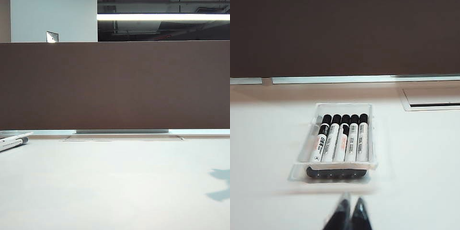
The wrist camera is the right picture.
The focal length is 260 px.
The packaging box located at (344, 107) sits 15.7 inches from the gripper's fingertips.
